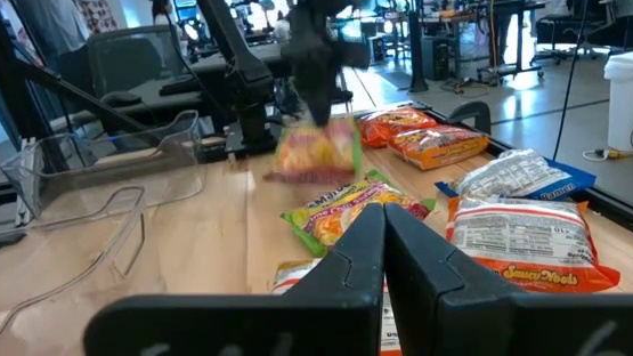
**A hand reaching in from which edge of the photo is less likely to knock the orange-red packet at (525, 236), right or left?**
left

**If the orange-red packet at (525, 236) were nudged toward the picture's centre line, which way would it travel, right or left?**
left

